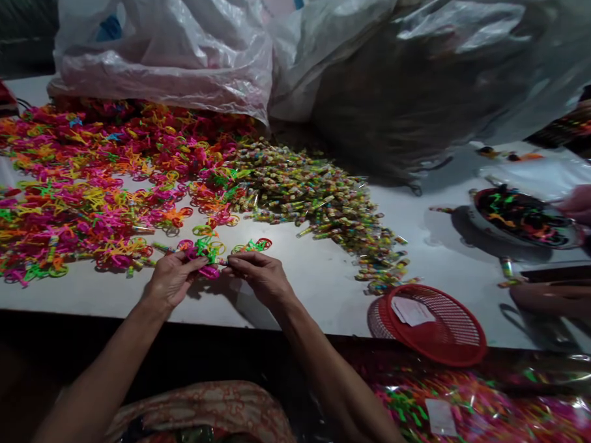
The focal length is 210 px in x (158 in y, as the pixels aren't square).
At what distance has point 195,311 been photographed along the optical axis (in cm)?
30.5

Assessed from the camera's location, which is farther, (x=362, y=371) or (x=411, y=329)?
(x=362, y=371)

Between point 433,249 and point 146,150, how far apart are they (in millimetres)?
750

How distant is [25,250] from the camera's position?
22.7cm

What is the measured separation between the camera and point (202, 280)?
337 mm

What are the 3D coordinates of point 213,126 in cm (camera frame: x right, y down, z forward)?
(-21.6, -34.2, 52.3)

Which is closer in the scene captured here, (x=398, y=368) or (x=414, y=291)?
(x=414, y=291)

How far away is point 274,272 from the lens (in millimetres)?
325

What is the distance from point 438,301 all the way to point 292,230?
287 millimetres

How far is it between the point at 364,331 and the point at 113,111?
2.800 ft

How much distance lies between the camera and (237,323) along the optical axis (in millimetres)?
325

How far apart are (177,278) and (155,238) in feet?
0.549

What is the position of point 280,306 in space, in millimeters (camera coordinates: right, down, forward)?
(-23, 158, 301)

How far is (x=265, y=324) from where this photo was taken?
0.346 metres

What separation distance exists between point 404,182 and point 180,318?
2.320 feet

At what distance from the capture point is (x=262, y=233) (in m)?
0.453

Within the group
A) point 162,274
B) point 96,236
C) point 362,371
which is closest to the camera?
point 162,274

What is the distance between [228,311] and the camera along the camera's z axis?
328 millimetres

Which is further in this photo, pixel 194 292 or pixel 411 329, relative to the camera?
pixel 411 329

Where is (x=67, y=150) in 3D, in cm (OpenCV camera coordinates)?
(-53.9, -23.6, 34.5)

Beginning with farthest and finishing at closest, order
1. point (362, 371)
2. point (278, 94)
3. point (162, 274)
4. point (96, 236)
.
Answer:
point (278, 94) > point (362, 371) > point (96, 236) > point (162, 274)

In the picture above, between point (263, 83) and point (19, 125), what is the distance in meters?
0.690

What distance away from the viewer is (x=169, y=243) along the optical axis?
13.72 inches
